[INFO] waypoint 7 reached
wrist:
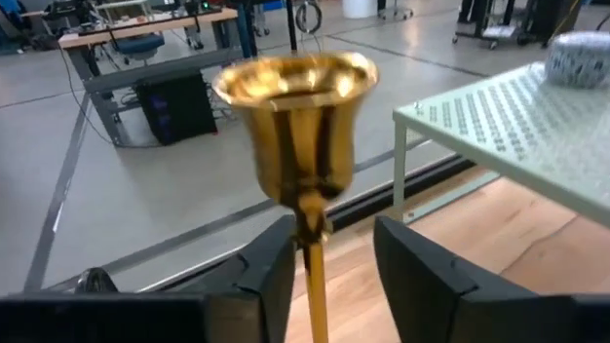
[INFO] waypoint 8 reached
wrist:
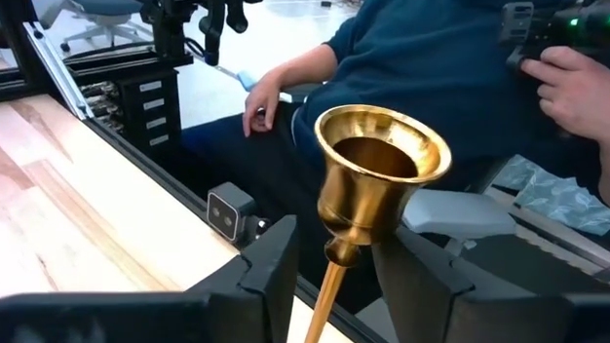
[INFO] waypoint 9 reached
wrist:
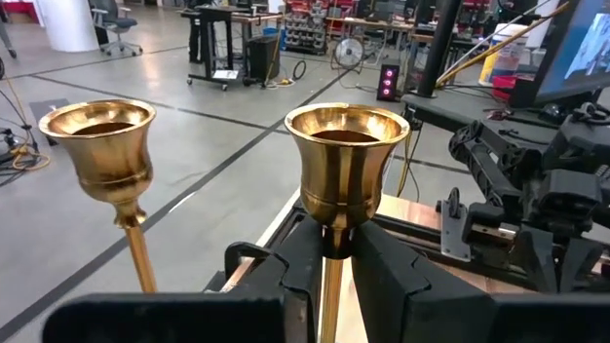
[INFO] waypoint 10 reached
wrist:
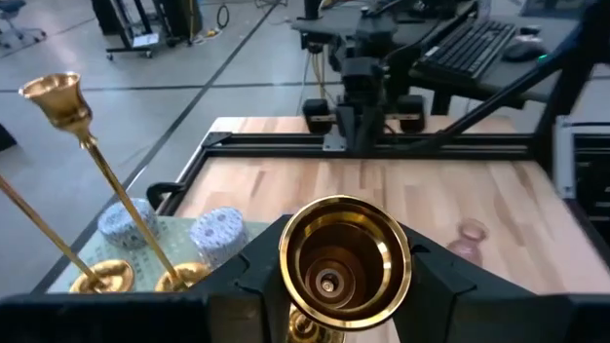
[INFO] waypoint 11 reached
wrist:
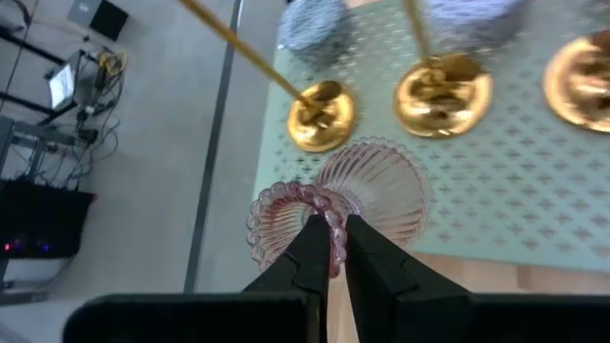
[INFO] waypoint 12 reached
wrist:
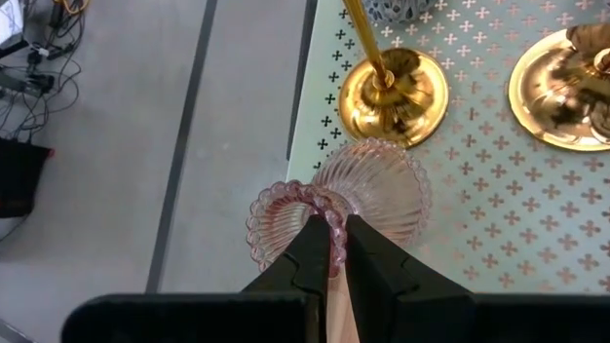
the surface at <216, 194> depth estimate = 1.5 m.
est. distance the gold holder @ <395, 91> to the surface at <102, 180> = 2.1 m.
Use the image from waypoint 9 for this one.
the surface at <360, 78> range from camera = 4.7 m.
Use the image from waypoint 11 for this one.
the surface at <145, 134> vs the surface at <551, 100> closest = The surface at <551, 100>.
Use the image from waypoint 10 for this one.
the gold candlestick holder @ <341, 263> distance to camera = 0.1 m.
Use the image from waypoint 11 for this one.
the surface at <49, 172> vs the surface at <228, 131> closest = The surface at <228, 131>.
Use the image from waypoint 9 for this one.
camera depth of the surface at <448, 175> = 2.6 m.
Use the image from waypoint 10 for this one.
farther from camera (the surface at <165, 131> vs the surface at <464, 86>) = The surface at <165, 131>.
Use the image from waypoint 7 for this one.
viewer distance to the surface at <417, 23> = 5.1 m.
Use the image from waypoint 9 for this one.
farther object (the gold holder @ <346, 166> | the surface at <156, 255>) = The surface at <156, 255>.
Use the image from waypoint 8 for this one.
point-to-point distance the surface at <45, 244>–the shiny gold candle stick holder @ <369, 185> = 0.4 m.
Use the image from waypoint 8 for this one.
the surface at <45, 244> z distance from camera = 0.3 m.
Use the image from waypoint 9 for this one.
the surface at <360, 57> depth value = 5.0 m.
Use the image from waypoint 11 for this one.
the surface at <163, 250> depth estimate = 1.8 m.
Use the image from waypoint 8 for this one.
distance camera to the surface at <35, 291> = 0.3 m.
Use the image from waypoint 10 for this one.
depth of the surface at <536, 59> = 0.8 m.
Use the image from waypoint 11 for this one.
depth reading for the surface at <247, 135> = 1.7 m.
